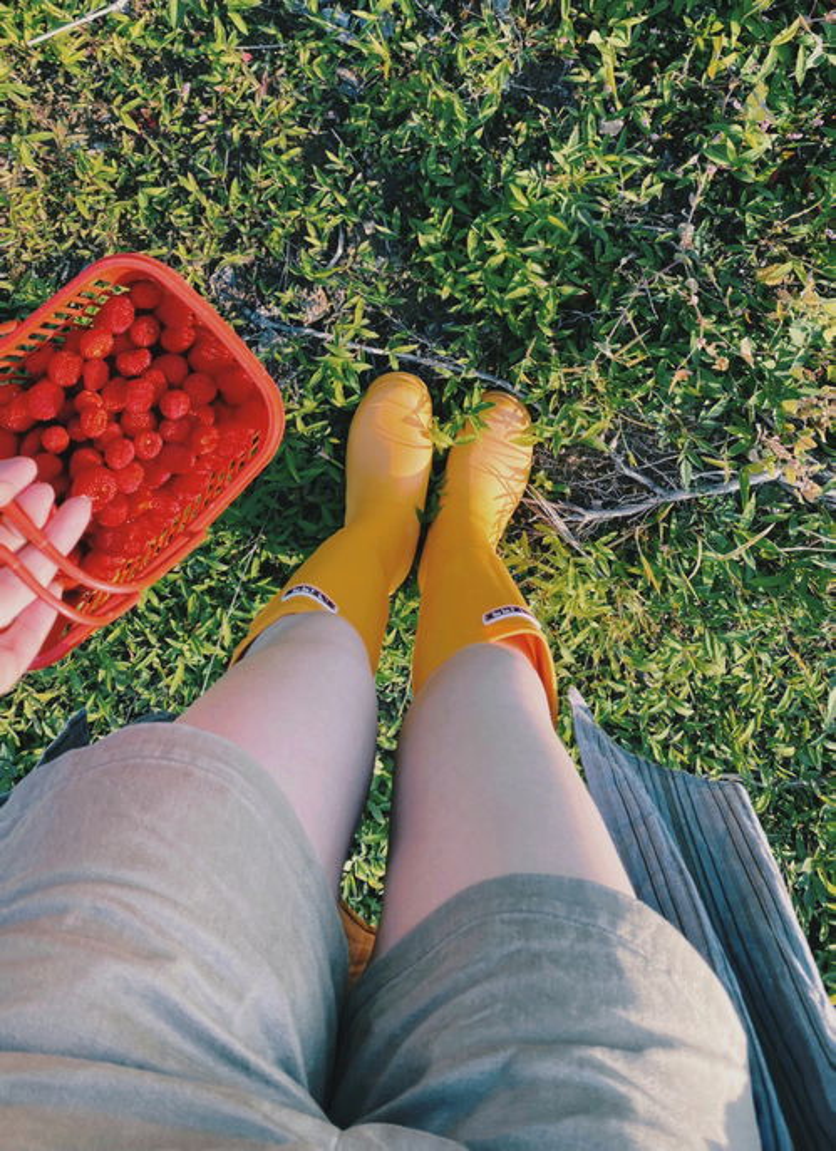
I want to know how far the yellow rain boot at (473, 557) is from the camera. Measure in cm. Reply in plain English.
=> 121 cm, roughly.
